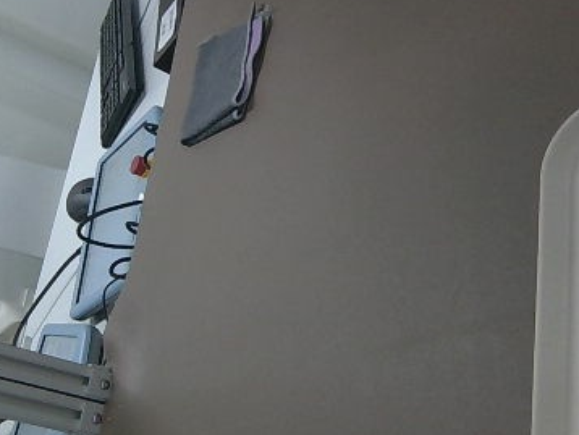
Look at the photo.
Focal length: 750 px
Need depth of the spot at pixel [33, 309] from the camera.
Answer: Roughly 1405 millimeters
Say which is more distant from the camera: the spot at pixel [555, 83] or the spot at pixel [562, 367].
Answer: The spot at pixel [555, 83]
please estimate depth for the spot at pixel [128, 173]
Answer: Roughly 1145 millimeters
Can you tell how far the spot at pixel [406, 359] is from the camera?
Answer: Roughly 428 millimeters
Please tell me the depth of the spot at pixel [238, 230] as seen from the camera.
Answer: Roughly 646 millimeters
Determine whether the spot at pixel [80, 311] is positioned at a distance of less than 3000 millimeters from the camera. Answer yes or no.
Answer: Yes
